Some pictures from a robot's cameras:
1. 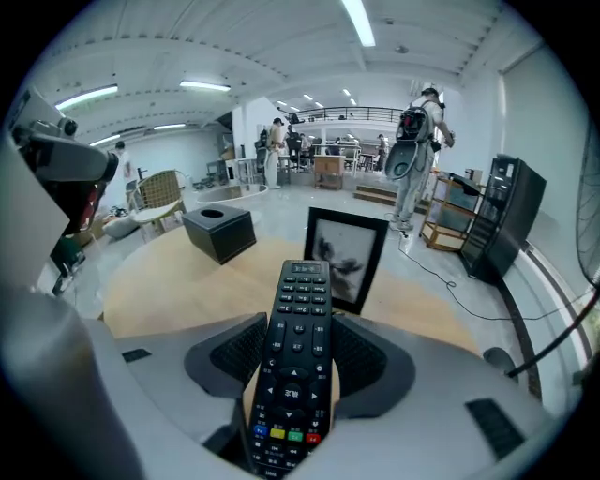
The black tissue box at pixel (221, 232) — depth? 0.9 ft
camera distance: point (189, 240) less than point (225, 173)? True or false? True
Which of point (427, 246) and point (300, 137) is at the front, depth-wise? Point (427, 246)
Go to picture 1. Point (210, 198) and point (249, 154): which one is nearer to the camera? Point (210, 198)
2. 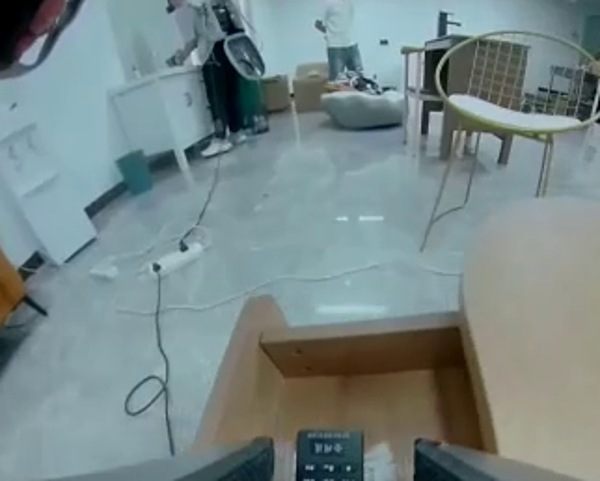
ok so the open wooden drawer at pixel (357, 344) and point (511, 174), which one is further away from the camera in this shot Point (511, 174)
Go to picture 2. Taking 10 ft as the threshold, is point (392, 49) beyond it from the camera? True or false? True
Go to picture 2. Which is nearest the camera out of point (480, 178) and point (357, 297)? Point (357, 297)
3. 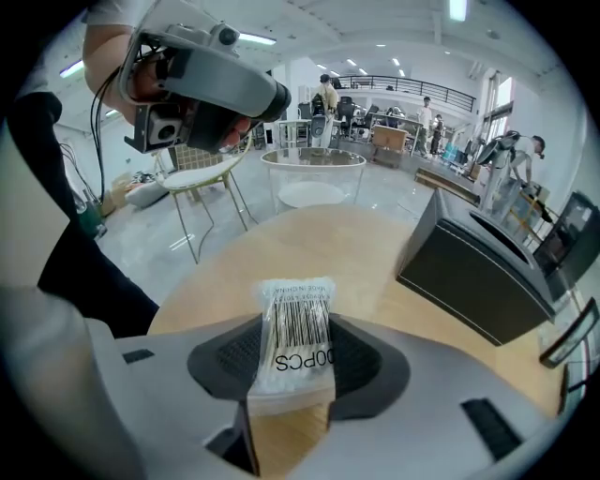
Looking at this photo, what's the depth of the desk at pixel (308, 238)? 0.7 ft
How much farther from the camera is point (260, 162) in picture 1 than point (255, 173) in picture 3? 3.2 ft
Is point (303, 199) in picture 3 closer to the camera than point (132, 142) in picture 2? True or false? True
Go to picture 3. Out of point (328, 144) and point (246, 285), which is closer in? Point (246, 285)
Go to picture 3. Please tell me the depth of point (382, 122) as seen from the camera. 7.9 ft
